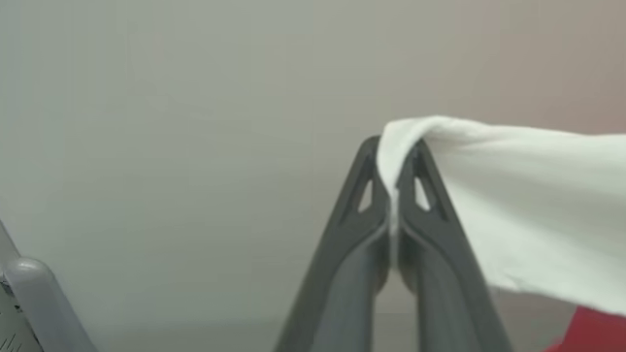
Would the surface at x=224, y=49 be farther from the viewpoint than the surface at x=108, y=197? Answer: no
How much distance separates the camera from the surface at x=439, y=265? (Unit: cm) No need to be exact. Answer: 7 cm
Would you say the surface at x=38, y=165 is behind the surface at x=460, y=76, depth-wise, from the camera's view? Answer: yes
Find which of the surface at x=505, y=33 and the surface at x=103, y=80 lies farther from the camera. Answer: the surface at x=103, y=80
